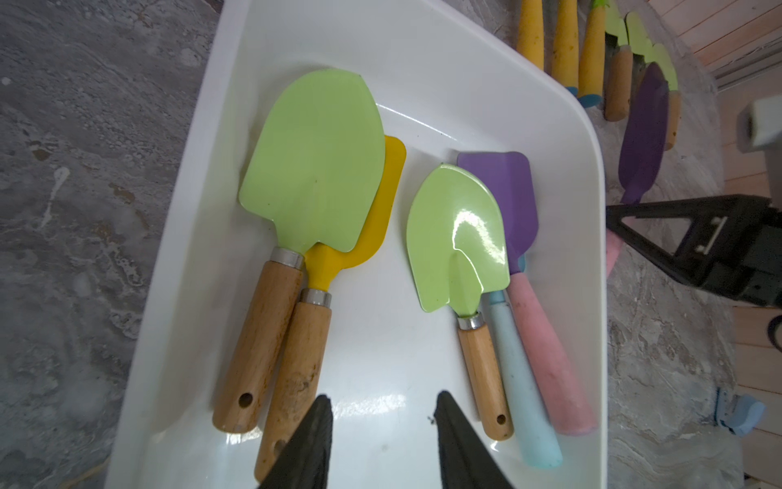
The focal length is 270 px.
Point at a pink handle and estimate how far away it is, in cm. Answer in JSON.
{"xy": [571, 415], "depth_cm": 16.9}
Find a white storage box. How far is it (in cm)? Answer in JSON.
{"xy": [462, 95], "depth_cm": 19.8}
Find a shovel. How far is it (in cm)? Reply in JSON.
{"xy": [310, 182], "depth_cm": 15.3}
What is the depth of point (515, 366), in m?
0.195
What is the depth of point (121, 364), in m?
0.133
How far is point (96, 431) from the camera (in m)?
0.127
